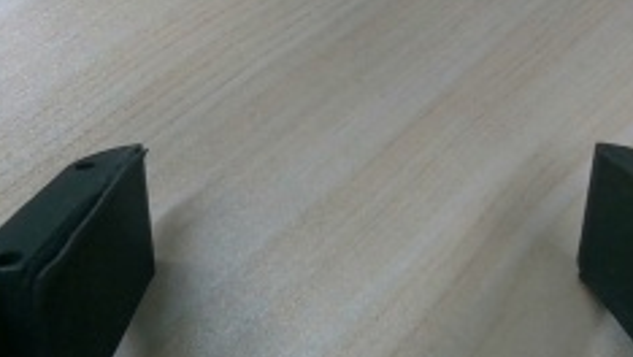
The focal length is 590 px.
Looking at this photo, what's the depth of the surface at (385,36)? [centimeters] About 13.0 cm.
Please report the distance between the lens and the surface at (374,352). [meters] Its depth is about 0.101 m.
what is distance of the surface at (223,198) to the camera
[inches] Its depth is about 4.4 in.
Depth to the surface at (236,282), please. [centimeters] Roughly 10.6 cm.
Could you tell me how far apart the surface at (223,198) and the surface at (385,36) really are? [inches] ~2.0 in
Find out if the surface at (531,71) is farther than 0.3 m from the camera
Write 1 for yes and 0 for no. 0
